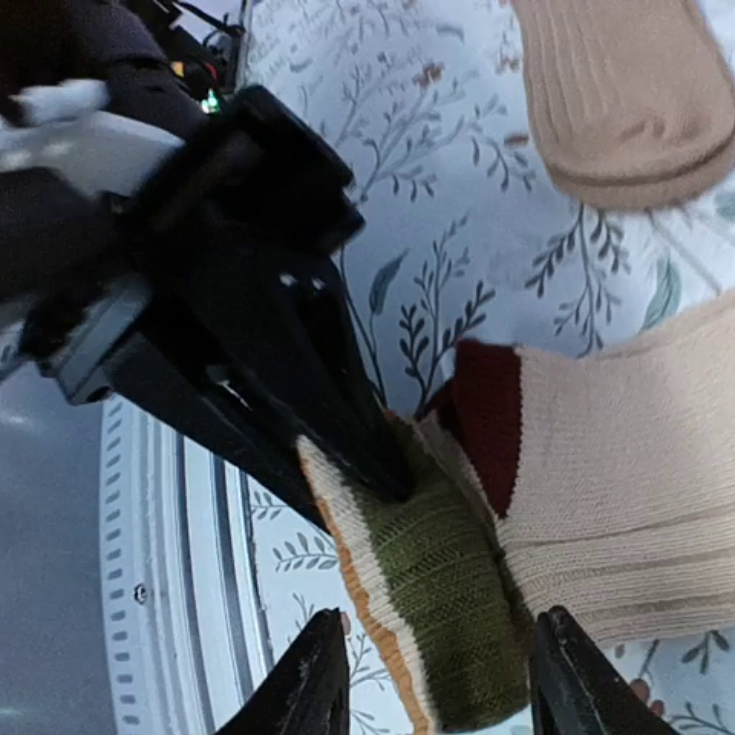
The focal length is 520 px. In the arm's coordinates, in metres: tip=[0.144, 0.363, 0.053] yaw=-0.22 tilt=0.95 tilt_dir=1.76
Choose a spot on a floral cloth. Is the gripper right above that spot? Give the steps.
Floral cloth: pixel (472, 248)
Going straight down, the gripper lands at: (468, 624)
Gap right in the picture ≈ -0.011 m
Gap up in the picture ≈ 0.122 m
Picture right, in the arm's axes = (cos(yaw), sin(yaw)) = (cos(-0.22), sin(-0.22)) = (0.976, -0.218)
Picture up, in the arm's axes = (-sin(yaw), cos(yaw)) = (0.218, 0.976)
Move = gap right * picture right + gap up * picture up = -0.011 * (0.976, -0.218) + 0.122 * (0.218, 0.976) = (0.016, 0.121) m
New position = tip + move = (0.144, 0.363) + (0.016, 0.121) = (0.160, 0.484) m
Distance to move = sqrt(0.016^2 + 0.121^2) = 0.122 m
Lined up (within 0.02 m)? 0.122 >= 0.02, so no
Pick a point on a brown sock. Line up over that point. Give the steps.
Brown sock: pixel (636, 114)
Going straight down, the gripper lands at: (468, 624)
Gap right in the picture ≈ 0.060 m
Gap up in the picture ≈ 0.153 m
Picture right, in the arm's axes = (cos(yaw), sin(yaw)) = (cos(-0.22), sin(-0.22)) = (0.976, -0.218)
Picture up, in the arm's axes = (-sin(yaw), cos(yaw)) = (0.218, 0.976)
Move = gap right * picture right + gap up * picture up = 0.060 * (0.976, -0.218) + 0.153 * (0.218, 0.976) = (0.092, 0.136) m
New position = tip + move = (0.144, 0.363) + (0.092, 0.136) = (0.236, 0.499) m
Distance to move = sqrt(0.092^2 + 0.136^2) = 0.164 m
Lined up already (within 0.02 m)? 0.164 >= 0.02, so no
